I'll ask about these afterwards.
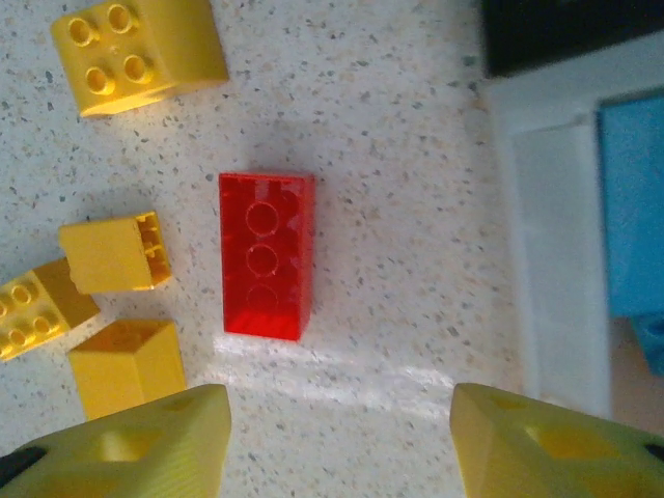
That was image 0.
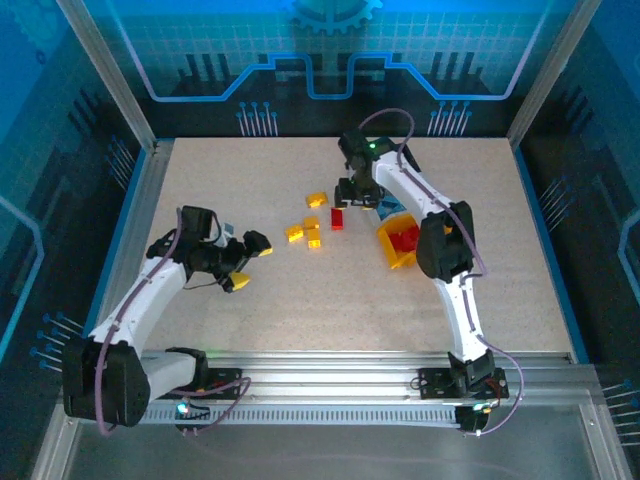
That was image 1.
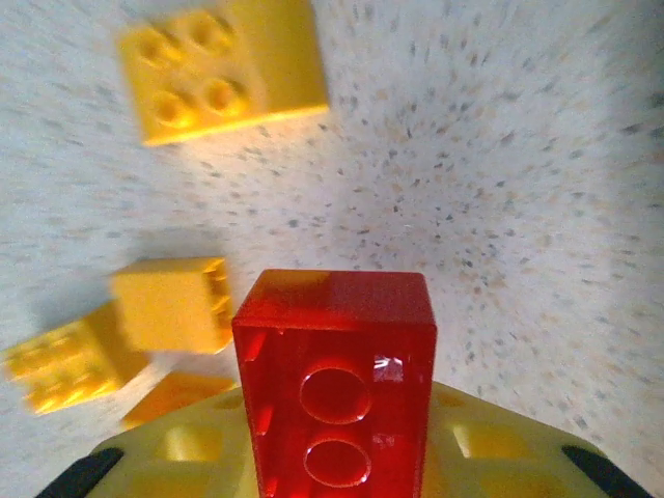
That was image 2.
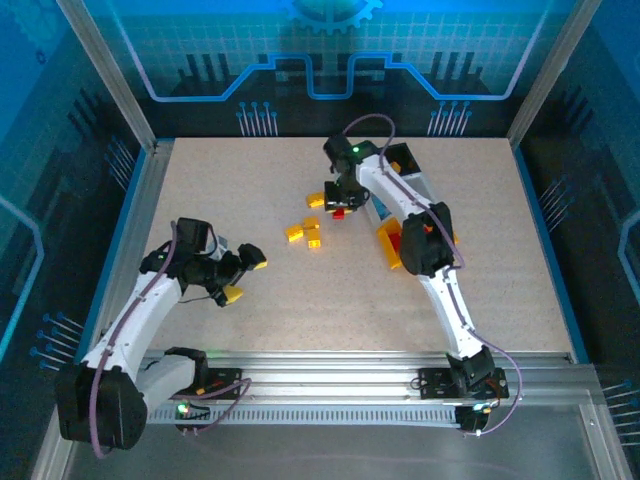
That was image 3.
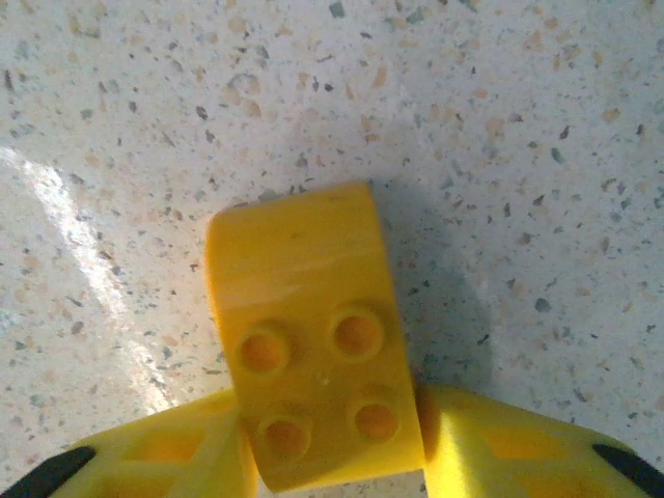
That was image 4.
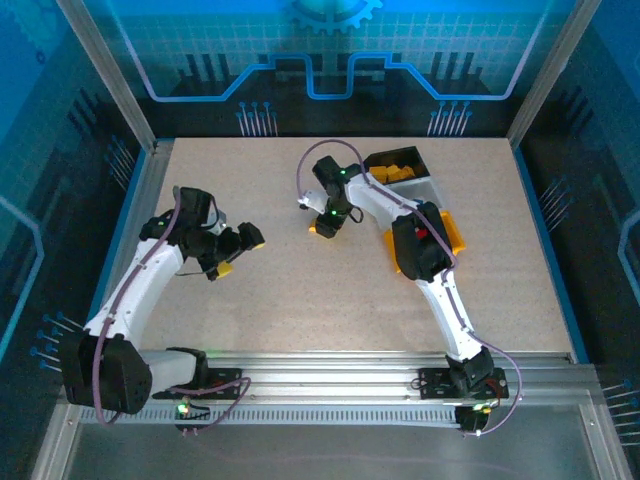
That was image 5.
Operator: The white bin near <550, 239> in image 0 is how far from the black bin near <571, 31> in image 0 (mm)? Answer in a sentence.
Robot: The black bin near <571, 31> in image 0 and the white bin near <550, 239> in image 0 sit about 53 mm from each other.
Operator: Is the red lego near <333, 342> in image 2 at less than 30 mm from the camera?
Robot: Nope
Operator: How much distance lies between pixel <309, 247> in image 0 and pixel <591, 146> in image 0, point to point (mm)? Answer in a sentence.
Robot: distance from pixel <309, 247> in image 0 to pixel <591, 146> in image 0 is roughly 100 mm
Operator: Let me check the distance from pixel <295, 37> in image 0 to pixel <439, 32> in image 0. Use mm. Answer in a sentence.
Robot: The actual distance between pixel <295, 37> in image 0 and pixel <439, 32> in image 0 is close to 52 mm.
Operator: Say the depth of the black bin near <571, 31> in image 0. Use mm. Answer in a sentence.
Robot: The camera depth at the black bin near <571, 31> in image 0 is 97 mm.
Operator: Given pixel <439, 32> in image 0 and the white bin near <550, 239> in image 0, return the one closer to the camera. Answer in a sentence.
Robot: In the depth comparison of pixel <439, 32> in image 0 and the white bin near <550, 239> in image 0, the closer one is the white bin near <550, 239> in image 0.
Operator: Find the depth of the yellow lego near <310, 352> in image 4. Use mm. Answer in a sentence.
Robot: The camera sees the yellow lego near <310, 352> in image 4 at a depth of 72 mm.
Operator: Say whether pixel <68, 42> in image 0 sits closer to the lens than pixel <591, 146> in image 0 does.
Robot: Nope
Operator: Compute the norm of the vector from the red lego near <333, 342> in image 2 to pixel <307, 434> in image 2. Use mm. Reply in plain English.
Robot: Straight-line distance, the red lego near <333, 342> in image 2 to pixel <307, 434> in image 2: 20 mm.
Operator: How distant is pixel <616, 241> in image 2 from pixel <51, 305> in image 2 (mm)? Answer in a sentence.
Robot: In the real scene, pixel <51, 305> in image 2 and pixel <616, 241> in image 2 are separated by 217 mm, point to point.
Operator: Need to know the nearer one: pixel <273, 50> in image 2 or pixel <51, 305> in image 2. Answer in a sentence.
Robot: Depth-wise, of pixel <273, 50> in image 2 and pixel <51, 305> in image 2, the nearer is pixel <273, 50> in image 2.
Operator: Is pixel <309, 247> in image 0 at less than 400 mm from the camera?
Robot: Yep
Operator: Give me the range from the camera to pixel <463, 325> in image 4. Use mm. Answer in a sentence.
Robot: The camera is separated from pixel <463, 325> in image 4 by 90 mm.
